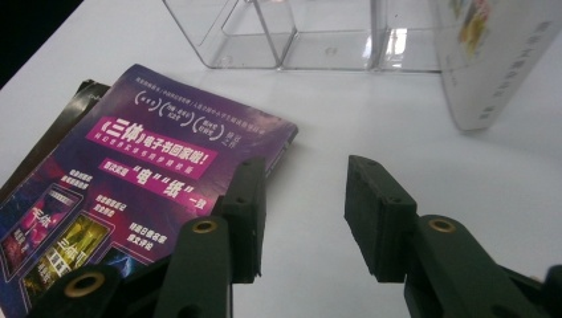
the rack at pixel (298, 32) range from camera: 261 mm
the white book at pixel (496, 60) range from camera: 129 mm
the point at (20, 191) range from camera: 233 mm
